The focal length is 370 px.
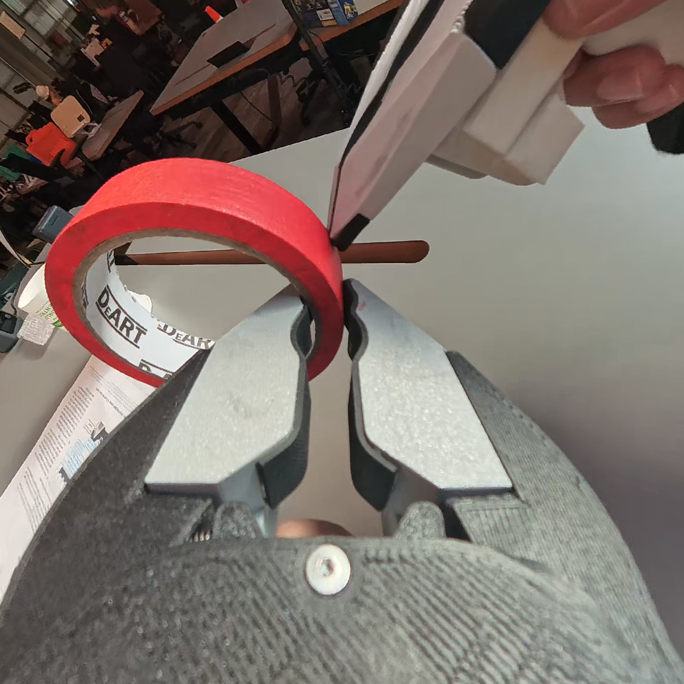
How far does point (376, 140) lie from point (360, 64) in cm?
249.2

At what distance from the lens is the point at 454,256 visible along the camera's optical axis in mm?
254

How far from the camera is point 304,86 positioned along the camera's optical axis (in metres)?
2.602

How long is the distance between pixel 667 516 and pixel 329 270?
168 millimetres

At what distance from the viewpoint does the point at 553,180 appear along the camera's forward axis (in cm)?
23.8

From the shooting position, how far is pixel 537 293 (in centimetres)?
21.6

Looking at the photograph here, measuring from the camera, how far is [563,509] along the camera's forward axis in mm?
64

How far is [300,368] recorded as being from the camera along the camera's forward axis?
9.0 centimetres

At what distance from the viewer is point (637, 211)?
20.4cm

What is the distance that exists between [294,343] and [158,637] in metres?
0.064

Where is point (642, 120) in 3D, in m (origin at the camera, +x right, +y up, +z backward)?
(0.105, 0.079, -0.126)

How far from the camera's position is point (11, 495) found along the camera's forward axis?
0.454 metres

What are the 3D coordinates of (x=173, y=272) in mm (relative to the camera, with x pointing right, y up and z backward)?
(-223, 95, -467)

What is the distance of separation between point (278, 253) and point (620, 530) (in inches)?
7.04

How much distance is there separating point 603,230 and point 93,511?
25.9 centimetres

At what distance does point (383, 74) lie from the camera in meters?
0.113

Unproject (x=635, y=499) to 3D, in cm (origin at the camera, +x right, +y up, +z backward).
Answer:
(12.3, -6.4, -16.3)
